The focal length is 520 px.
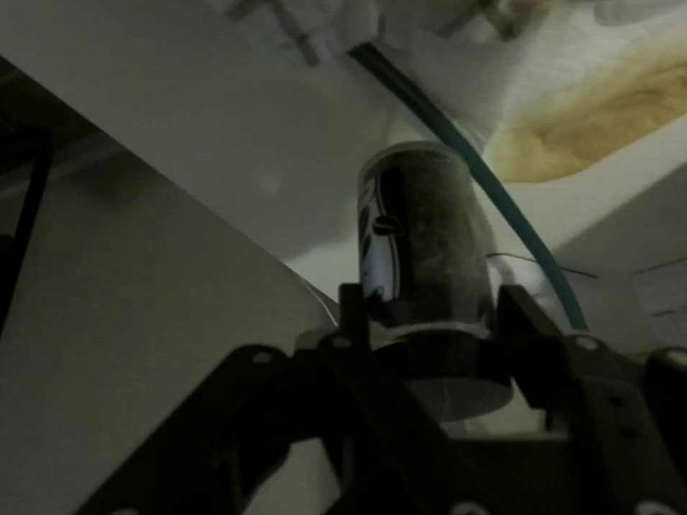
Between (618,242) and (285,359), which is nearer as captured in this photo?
(285,359)

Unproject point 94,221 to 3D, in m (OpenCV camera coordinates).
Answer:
(-0.549, -0.080, 1.146)

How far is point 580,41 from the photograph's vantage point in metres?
0.191

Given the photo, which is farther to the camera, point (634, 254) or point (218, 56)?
point (634, 254)

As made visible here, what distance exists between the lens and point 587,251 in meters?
0.361

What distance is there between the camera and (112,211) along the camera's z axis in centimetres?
112.5

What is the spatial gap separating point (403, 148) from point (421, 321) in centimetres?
6.8

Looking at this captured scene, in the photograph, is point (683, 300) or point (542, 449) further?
point (683, 300)

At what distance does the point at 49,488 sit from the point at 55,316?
0.351 meters

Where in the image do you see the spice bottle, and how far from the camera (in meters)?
(431, 237), 0.160 meters

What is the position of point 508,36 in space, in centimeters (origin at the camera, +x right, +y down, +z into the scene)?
(5.3, -7.1, 17.1)

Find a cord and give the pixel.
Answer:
[504, 199]

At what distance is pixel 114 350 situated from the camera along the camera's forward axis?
95.8 centimetres

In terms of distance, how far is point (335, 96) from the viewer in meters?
0.230

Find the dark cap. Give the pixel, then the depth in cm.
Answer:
[435,355], 14.1 cm

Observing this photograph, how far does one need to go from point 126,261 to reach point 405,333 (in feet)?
3.275

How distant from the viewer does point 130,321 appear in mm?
963

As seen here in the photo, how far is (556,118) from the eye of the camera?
23.9 centimetres

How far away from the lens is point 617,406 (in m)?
0.096

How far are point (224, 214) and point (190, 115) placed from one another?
81 mm
